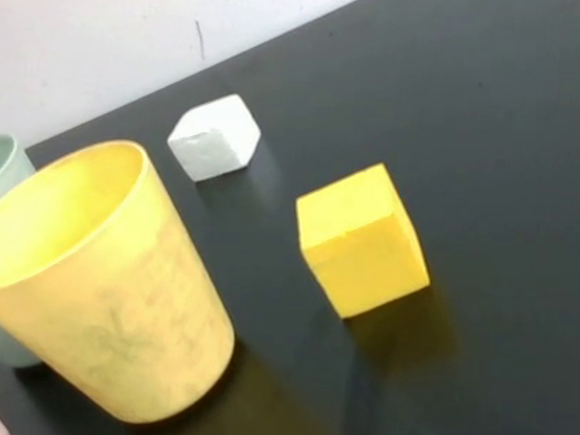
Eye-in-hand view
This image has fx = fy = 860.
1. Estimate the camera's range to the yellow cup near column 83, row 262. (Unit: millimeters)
Close to 281mm.
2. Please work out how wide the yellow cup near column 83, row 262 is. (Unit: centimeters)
Around 6.8cm, I'd say.
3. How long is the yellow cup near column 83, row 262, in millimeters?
Estimated 109mm.
